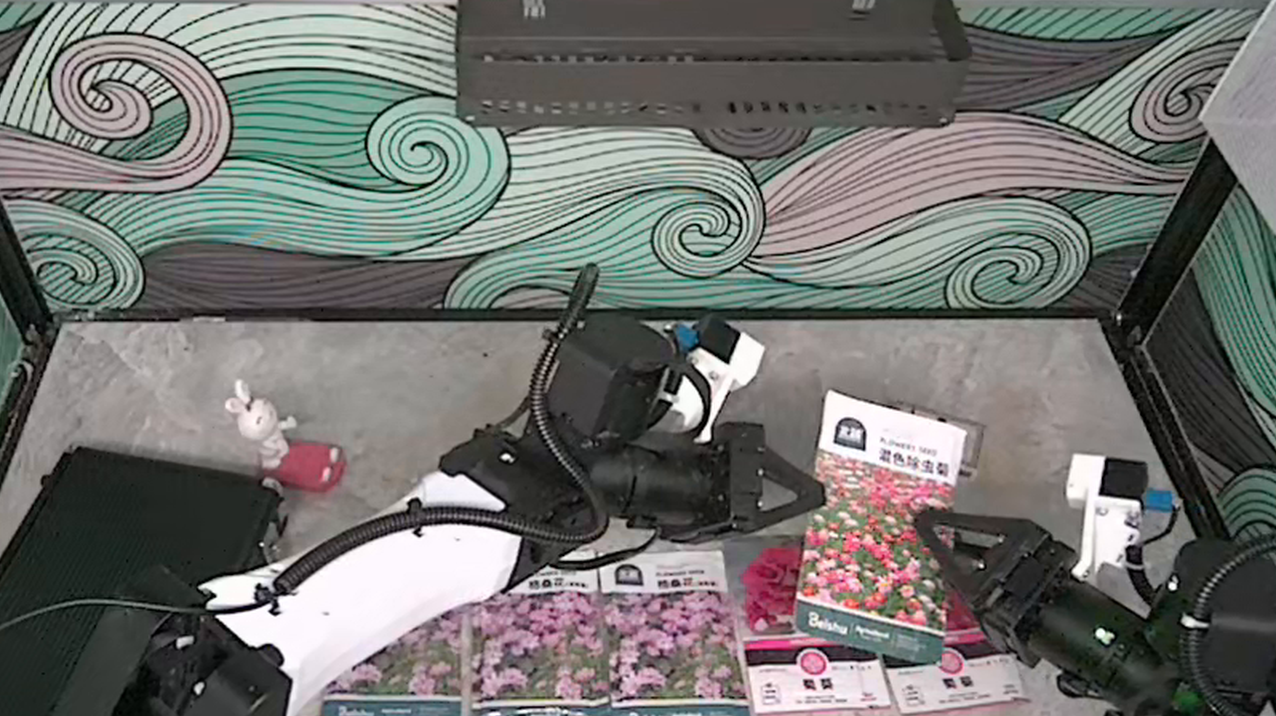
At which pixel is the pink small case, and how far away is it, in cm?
(306, 464), 110.2 cm
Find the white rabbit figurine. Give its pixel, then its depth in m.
(259, 417), 1.047 m
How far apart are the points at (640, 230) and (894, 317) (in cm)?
29.9
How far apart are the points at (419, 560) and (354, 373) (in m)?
0.634
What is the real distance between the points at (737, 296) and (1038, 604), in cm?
59.5
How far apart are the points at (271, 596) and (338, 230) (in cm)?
73.4
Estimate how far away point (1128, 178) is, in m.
1.152
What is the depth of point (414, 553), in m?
0.583
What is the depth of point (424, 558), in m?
0.585
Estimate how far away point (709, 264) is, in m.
1.231
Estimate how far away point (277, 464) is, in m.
1.097
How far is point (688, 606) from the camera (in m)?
1.003
